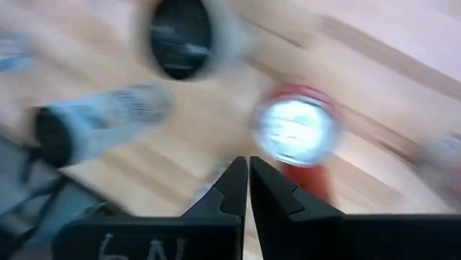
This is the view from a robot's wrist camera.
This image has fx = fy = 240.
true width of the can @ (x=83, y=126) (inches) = 2
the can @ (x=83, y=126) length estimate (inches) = 6
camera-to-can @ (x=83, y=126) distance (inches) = 7
